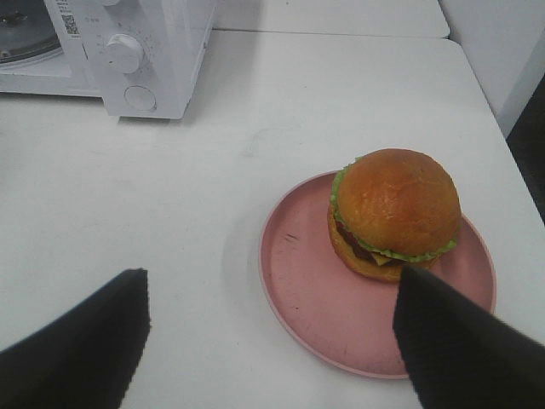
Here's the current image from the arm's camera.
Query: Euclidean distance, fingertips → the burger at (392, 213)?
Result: 0.213 m
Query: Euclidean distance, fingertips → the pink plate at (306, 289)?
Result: 0.266 m
